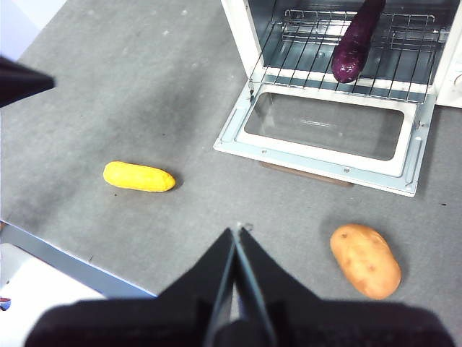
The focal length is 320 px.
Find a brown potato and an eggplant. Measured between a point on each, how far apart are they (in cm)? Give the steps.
Brown potato: at (364, 260), depth ≈ 37.2 cm
Eggplant: at (353, 43), depth ≈ 43.6 cm
Difference across the image ≈ 27.3 cm
Depth difference = 43.6 − 37.2 = 6.4 cm
Total distance = √(difference across the image² + depth difference²) = √(27.3² + 6.4²) = 28.0 cm
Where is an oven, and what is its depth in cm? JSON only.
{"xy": [245, 30], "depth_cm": 47.9}
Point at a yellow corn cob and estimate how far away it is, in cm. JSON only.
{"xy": [138, 177], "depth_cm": 52.7}
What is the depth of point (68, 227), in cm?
56.7
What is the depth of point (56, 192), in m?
0.61
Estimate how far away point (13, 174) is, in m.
0.66
